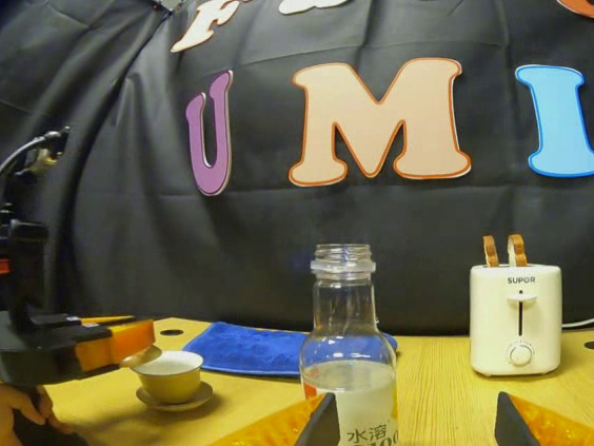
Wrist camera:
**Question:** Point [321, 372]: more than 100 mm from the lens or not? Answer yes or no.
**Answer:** yes

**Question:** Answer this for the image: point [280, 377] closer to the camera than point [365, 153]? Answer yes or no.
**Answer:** yes

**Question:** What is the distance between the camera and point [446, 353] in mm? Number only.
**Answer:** 436

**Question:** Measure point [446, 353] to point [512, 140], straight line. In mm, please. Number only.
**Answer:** 460

